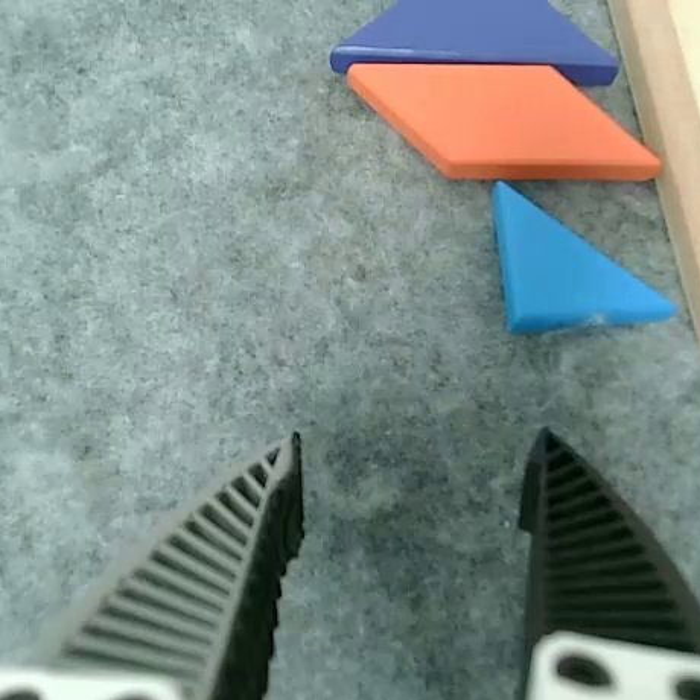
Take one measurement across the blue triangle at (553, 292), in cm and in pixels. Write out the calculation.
Physical size: about 2.4 cm
Opposite edges: (524, 333), (588, 244)
Apparent size = sqrt((588 - 524)^2 + (333 - 244)^2) = 110 px
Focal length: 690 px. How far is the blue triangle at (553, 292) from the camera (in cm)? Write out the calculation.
Distance = focal length * physical size / apparent size = 690 * 2.4 / 110 = 15.1 cm
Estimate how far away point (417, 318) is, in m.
0.155
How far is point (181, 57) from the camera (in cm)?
17.2
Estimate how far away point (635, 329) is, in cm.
15.3
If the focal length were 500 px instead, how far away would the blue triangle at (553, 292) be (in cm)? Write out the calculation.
Distance = focal length * physical size / apparent size = 500 * 2.4 / 110 = 10.9 cm
